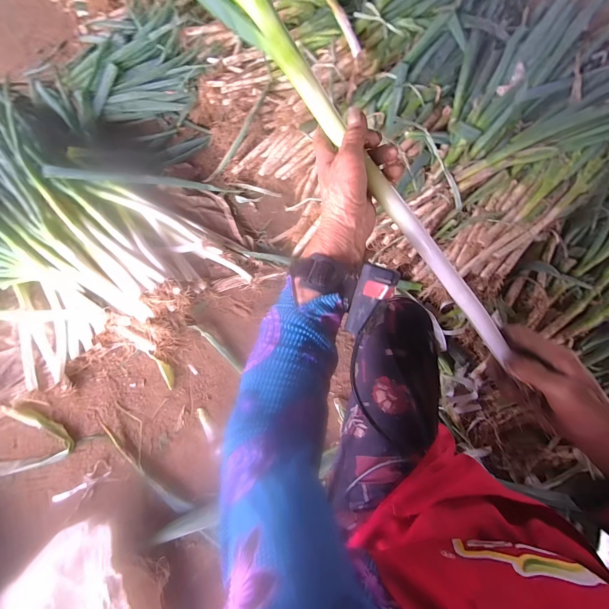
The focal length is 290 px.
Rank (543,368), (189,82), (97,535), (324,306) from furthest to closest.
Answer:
1. (189,82)
2. (97,535)
3. (543,368)
4. (324,306)

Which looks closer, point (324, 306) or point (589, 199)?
point (324, 306)

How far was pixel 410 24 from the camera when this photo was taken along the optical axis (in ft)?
2.796

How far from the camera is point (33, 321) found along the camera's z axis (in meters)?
0.791

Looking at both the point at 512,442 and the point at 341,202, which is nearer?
the point at 341,202

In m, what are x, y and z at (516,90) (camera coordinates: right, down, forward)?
(0.596, -0.602, 0.807)

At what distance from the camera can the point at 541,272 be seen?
787mm

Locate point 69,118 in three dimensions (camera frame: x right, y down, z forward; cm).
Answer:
(-77.2, -61.2, 94.4)

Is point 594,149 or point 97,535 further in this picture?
point 594,149

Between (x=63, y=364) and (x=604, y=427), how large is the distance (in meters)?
1.034

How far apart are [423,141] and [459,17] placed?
14.45 inches

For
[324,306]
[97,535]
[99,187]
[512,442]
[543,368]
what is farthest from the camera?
[99,187]

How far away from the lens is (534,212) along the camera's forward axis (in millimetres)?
783

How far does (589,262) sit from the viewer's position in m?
0.794

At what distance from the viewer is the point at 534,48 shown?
2.622 ft

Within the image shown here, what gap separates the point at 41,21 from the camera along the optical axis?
1335mm

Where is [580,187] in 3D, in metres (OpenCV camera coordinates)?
(0.732, -0.311, 0.762)

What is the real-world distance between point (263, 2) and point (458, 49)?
2.974ft

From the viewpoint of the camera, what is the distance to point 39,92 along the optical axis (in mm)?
934

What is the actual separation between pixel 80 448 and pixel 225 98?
114.3 cm

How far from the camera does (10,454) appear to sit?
67.9 centimetres

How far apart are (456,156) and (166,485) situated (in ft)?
3.878

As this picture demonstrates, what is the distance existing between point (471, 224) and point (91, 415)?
3.781 feet
